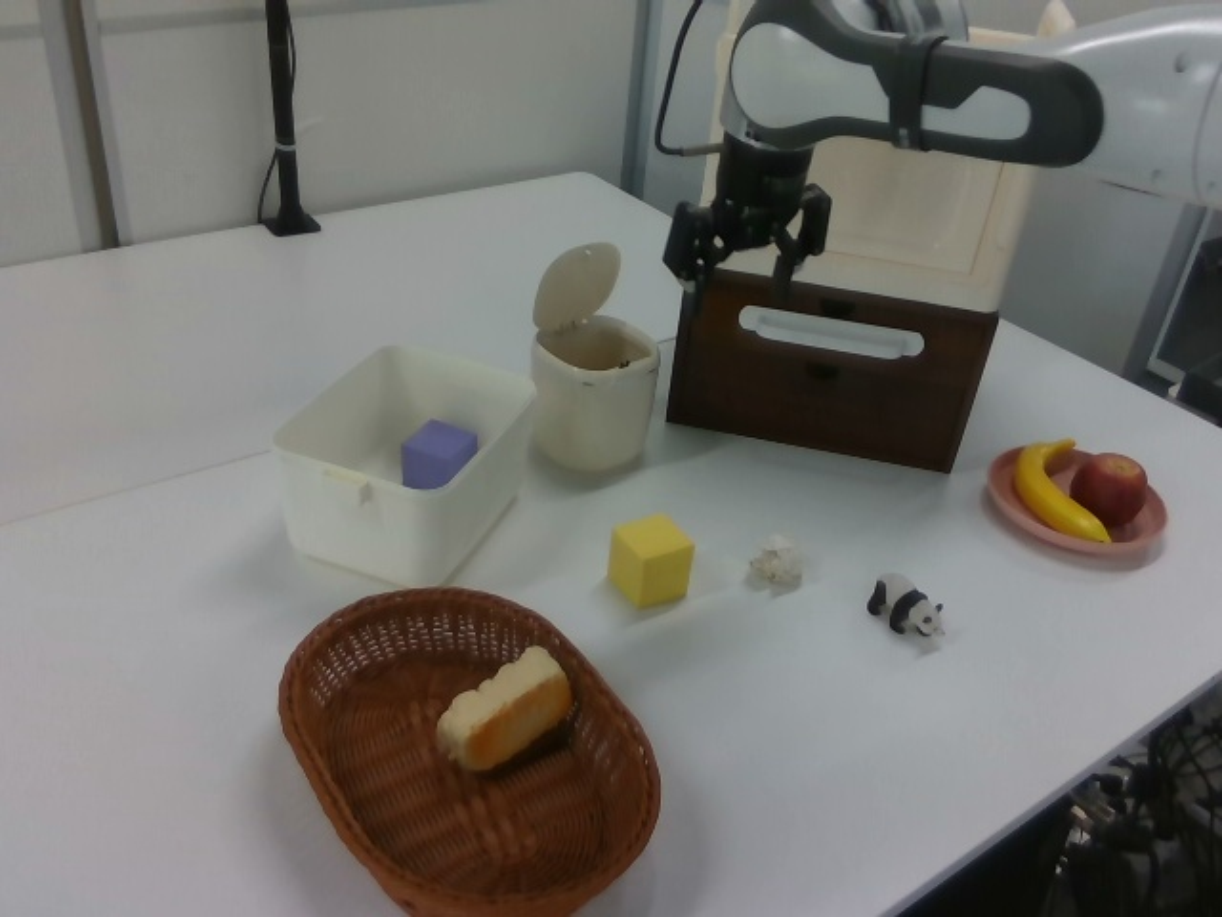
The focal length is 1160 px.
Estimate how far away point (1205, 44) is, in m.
0.622
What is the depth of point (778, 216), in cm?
99.1
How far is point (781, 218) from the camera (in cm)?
99.7
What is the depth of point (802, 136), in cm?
77.2
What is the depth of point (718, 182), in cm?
96.6
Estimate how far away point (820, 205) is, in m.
1.004
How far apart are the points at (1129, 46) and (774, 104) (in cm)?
21.5
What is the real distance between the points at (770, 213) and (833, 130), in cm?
23.6
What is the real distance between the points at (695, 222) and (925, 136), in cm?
27.8
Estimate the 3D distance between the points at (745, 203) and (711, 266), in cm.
6.9
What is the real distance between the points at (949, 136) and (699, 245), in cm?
33.3
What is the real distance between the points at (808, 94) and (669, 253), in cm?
27.0
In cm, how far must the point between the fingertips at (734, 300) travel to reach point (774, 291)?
4.2
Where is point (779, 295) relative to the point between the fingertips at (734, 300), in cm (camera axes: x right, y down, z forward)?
4.3, -0.6, 0.7
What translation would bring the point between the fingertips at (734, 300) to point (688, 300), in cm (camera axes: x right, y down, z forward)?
-4.4, 0.5, -3.4
